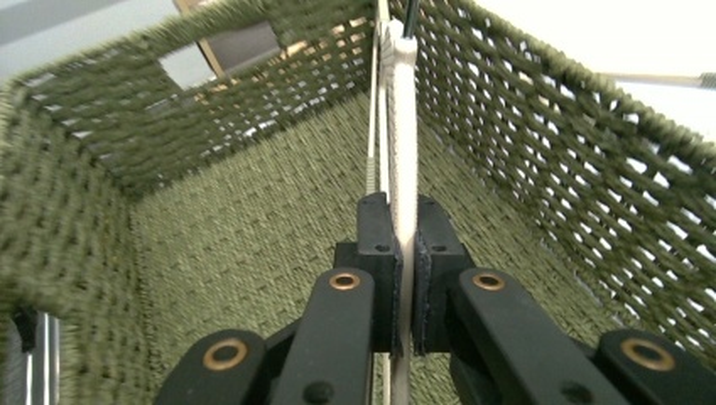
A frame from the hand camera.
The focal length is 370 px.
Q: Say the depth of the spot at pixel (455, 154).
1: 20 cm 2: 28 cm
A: 2
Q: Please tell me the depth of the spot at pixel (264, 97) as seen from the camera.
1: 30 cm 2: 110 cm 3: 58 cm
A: 1
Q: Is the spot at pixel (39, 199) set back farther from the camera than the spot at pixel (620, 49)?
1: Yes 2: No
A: 2
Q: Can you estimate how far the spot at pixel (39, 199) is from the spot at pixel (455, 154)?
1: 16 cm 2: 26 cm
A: 2
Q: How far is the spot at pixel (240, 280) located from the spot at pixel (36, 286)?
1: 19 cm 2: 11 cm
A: 2
